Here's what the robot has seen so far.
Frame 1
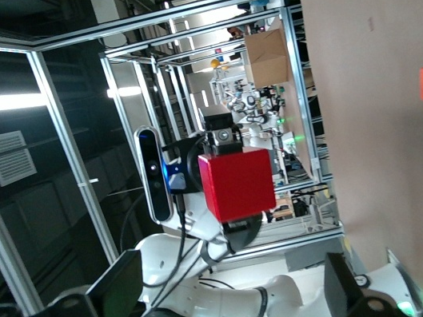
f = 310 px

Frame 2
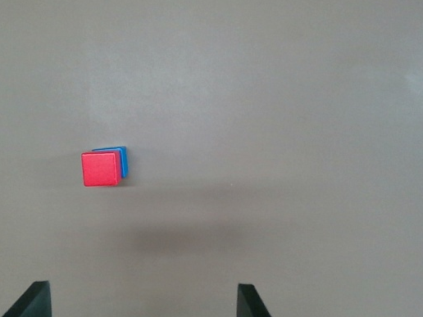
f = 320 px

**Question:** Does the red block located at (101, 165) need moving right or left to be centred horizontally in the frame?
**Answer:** right

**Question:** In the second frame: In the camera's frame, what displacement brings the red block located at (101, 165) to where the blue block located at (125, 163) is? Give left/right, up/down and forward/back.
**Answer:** right by 25 mm, up by 6 mm, forward by 72 mm

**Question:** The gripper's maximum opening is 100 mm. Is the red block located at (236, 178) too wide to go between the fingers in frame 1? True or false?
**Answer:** false

